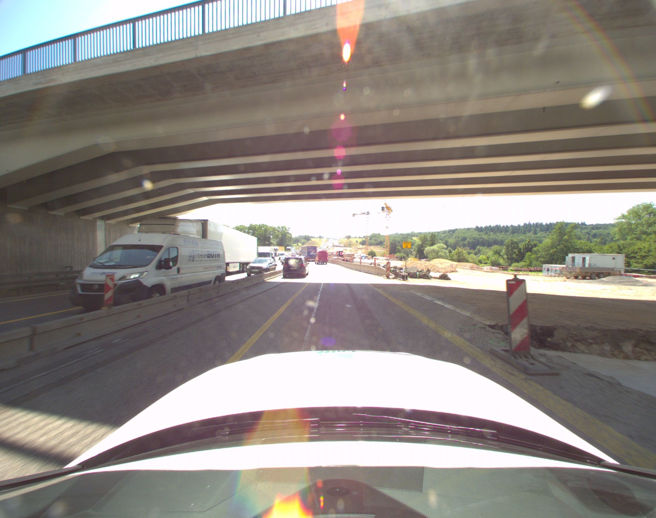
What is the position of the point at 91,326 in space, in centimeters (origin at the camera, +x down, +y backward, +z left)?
(130, -469, 459)

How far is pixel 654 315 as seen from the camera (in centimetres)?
759

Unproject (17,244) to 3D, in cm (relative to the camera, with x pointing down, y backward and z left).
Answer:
(-71, -1376, 1768)

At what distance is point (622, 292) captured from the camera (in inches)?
563

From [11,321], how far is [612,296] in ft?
76.8

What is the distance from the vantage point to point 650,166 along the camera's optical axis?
400 inches

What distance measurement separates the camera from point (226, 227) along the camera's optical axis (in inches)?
773

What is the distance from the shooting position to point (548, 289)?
15181 mm

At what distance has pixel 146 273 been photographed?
7368mm

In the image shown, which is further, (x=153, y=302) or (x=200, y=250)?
(x=200, y=250)

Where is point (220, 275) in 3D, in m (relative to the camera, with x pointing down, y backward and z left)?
(0.87, -11.91, 5.43)

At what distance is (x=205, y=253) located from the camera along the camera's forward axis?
10.5 m

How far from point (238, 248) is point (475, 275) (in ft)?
89.9

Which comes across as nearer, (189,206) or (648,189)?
(648,189)

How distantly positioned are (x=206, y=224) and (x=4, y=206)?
9753mm

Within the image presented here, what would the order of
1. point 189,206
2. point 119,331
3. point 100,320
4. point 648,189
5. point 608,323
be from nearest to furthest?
point 100,320 < point 119,331 < point 608,323 < point 648,189 < point 189,206

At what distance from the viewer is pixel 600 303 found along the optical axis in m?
9.72

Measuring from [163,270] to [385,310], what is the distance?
278 inches

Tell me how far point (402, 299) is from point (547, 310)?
166 inches

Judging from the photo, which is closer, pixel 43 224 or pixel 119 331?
pixel 119 331

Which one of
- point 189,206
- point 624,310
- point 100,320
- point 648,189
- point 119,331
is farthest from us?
point 189,206

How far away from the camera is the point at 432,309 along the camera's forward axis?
7.17m

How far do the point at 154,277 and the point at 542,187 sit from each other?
1955 cm
